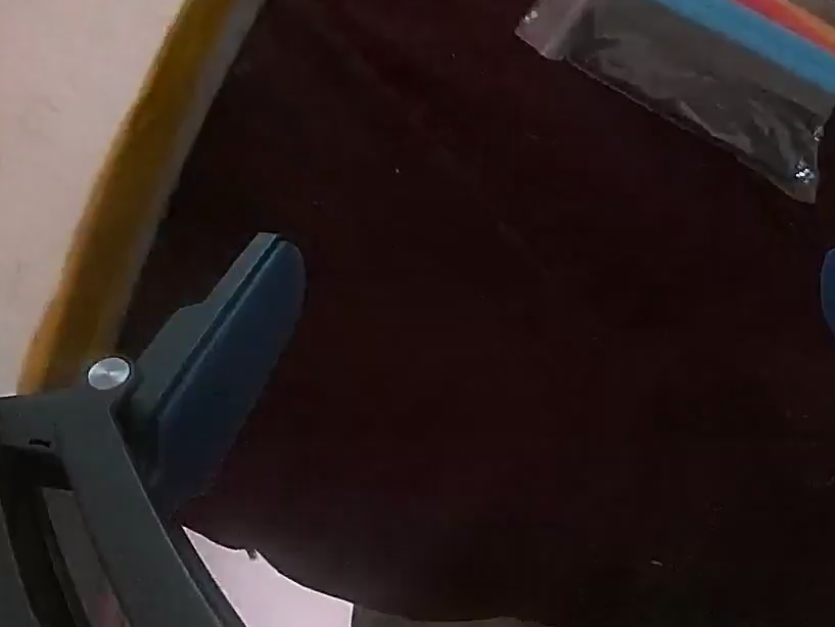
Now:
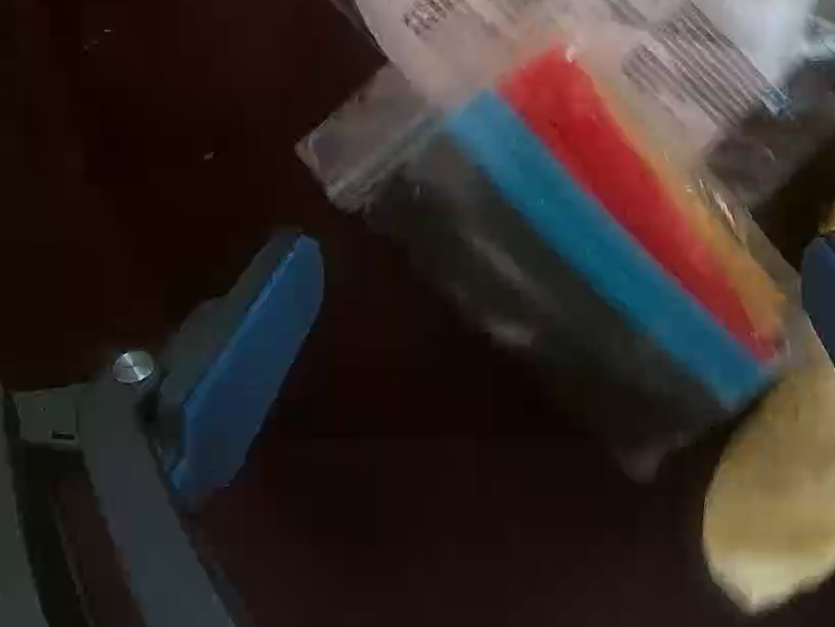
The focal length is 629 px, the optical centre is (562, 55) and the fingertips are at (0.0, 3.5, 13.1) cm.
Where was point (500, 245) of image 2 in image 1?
[657, 37]
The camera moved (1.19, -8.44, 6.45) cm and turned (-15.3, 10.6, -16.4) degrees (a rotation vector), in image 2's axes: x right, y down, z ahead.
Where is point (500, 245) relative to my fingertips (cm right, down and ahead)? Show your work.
Same point in image 1: (657, 37)
Lens distortion: small
Without the rotation = (657, 37) rotated by (15.3, -10.6, 16.4) degrees = (568, -121)
Disparity in y = -121 − 245 = -366 px
Pixels from centre = -121 − 55 = -176 px
Depth = (focal length × move down − pixels from centre × move ahead) / disparity = (629 × (-8.44) − (-176) × 6.45) / (-366) = (-5308.76 − (-1135.2)) / (-366) = -4173.56 / (-366) = 11.4 cm
Right of the camera ≈ -1.2 cm
Down from the camera ≈ 3.6 cm
Offset = (right, down, depth) − fingertips = (-1.2, 3.6, 11.4) − (0.0, 3.5, 13.1) = (-1.2, 0.1, -1.7) cm
Between the fingers? yes
